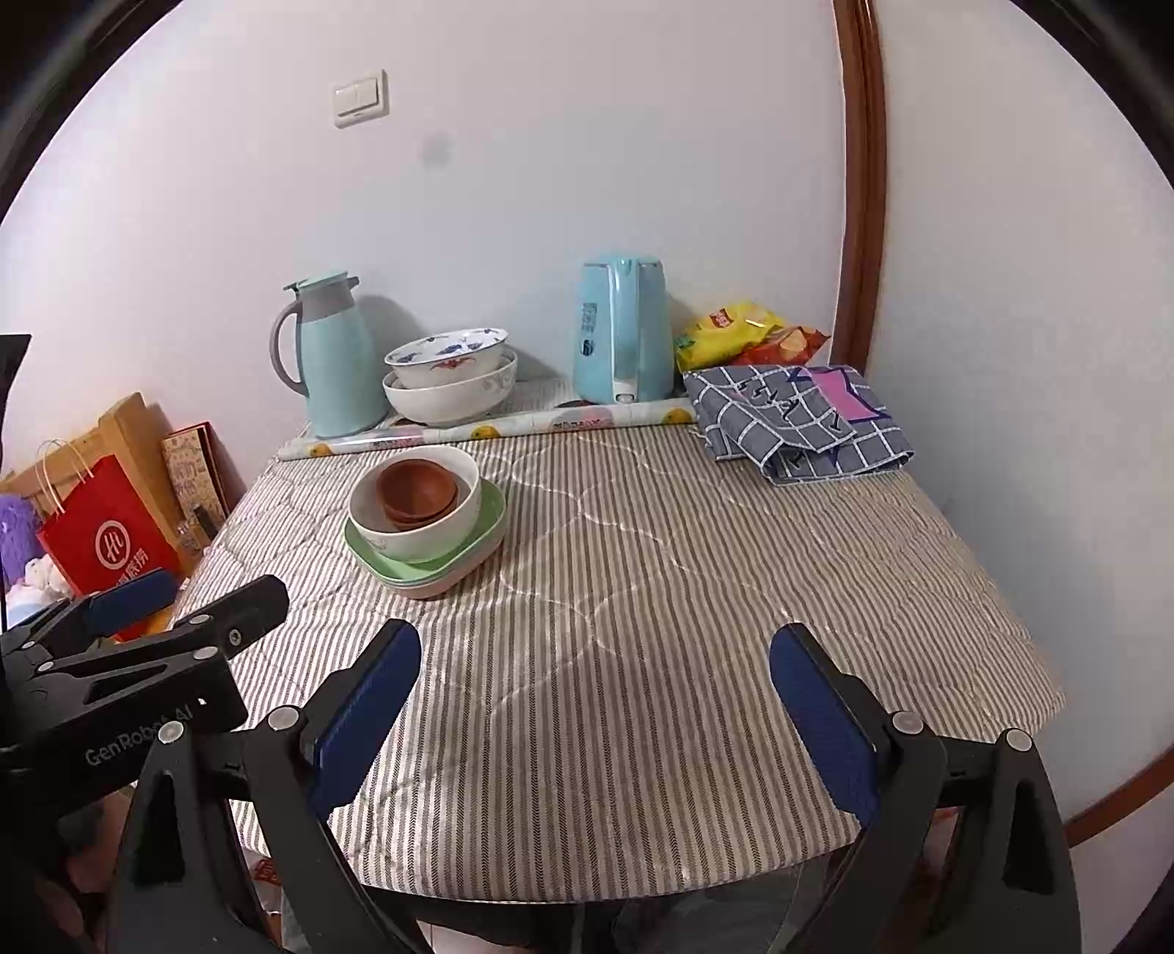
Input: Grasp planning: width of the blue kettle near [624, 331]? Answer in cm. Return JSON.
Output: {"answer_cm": 13.1}
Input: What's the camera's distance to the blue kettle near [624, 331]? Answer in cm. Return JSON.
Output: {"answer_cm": 49.2}
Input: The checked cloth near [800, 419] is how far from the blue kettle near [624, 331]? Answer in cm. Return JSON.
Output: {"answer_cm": 24.0}
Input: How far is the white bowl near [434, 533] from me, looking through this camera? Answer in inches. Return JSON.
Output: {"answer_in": 13.1}
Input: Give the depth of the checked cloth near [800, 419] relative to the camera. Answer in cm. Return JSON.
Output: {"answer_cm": 51.2}
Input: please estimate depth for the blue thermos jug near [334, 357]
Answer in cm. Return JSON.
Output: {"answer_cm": 53.4}
